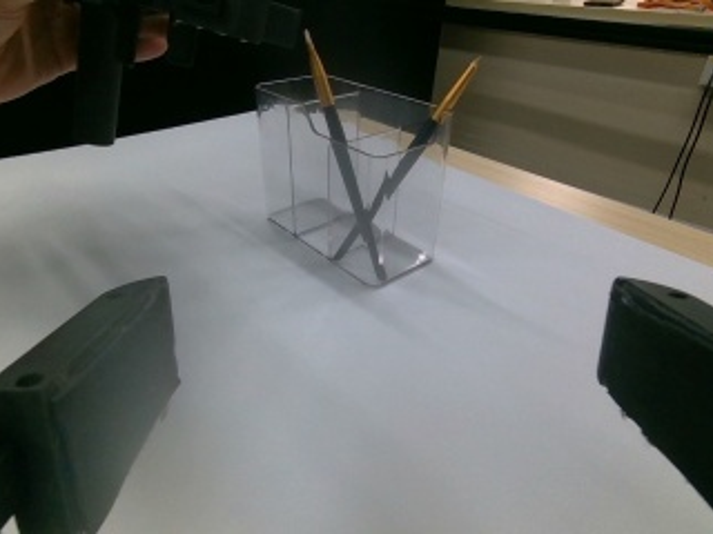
Between the spot at (47, 136) and the spot at (645, 490), the object deeper in the scene is the spot at (47, 136).
Measured point to point, the spot at (41, 216) and the spot at (645, 490) are 42.4cm apart.
The segment joining the spot at (163, 241) and the spot at (47, 136) has a length of 51.3cm.
The 3D distance between the spot at (364, 272) and the spot at (192, 81) comes to 67.8cm.
The camera sees the spot at (163, 241) at a depth of 34.5cm.
